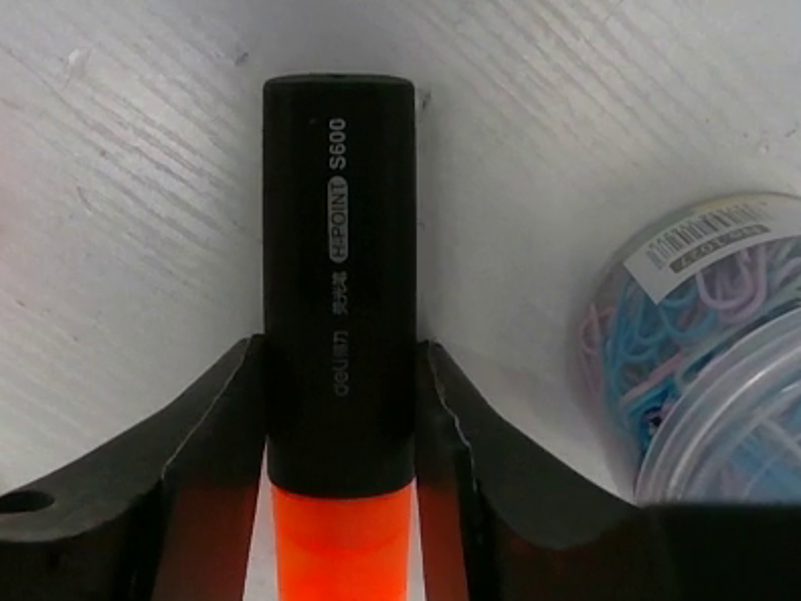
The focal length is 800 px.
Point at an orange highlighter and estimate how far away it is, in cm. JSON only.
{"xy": [336, 132], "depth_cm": 12.3}
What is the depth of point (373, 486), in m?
0.14
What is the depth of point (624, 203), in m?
0.14
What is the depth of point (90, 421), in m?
0.16
